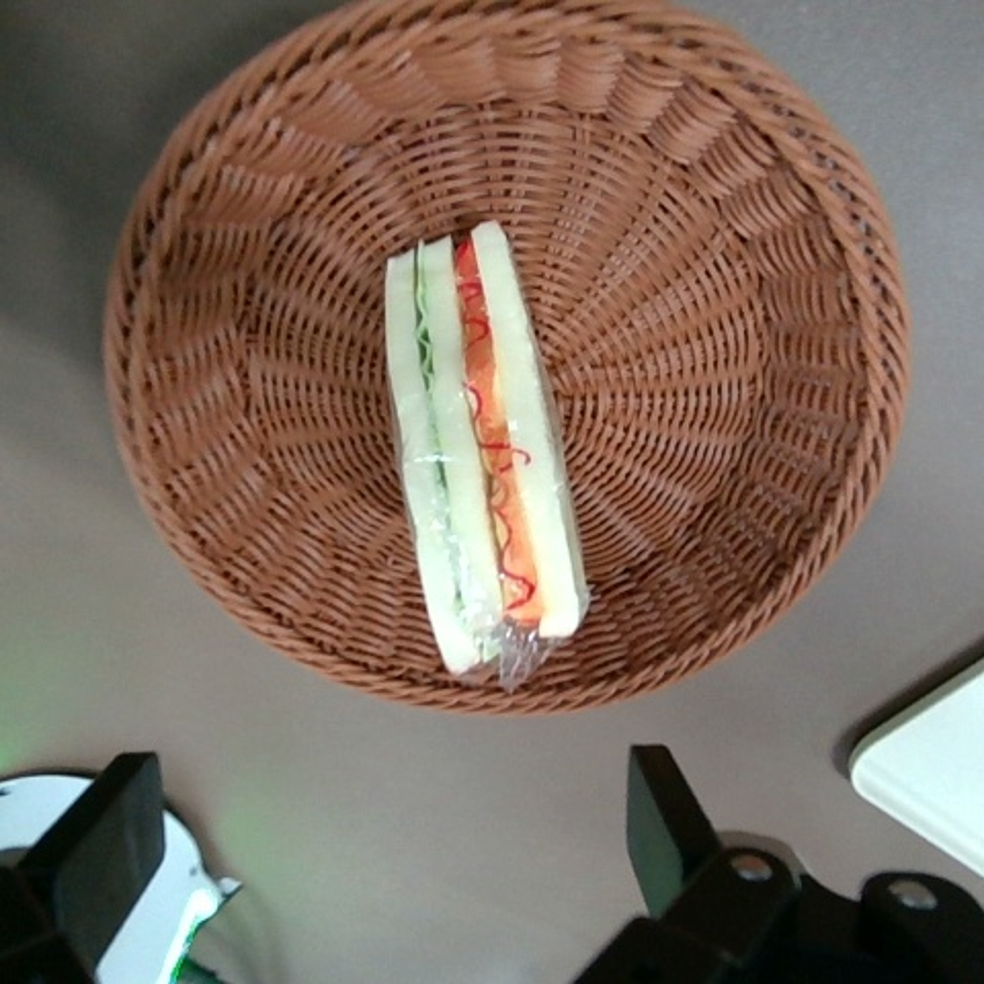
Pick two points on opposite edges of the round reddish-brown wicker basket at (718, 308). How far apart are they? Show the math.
Real span ≈ 28.4 cm
Opposite edges: (105, 356), (907, 356)
Span in the image = 907 − 105 = 802 px
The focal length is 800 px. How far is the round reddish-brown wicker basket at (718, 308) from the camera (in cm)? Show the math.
Depth = focal length × real span / span in the image = 800 × 28.4 / 802 = 28.3 cm
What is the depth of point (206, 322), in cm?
30.3
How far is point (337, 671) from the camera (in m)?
0.36
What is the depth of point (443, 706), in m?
0.37
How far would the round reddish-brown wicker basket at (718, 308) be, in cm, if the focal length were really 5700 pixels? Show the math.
Depth = focal length × real span / span in the image = 5700 × 28.4 / 802 = 201.8 cm
